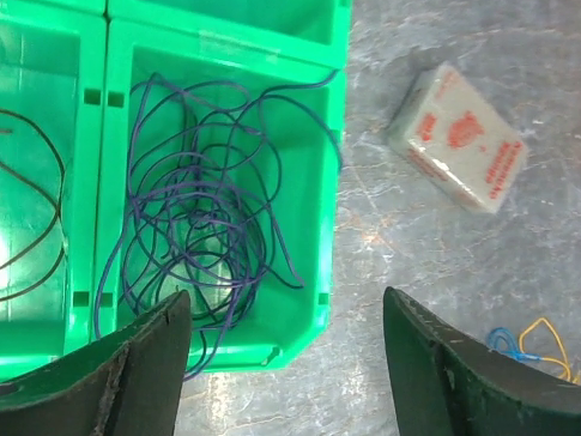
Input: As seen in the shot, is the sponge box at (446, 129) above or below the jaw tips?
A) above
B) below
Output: A)
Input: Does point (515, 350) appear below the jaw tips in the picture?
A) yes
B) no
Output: A)
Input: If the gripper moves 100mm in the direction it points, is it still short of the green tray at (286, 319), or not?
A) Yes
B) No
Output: B)
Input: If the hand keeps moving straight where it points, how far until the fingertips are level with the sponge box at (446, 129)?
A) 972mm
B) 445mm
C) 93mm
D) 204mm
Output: D)
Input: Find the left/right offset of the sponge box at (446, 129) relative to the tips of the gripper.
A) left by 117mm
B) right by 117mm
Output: B)
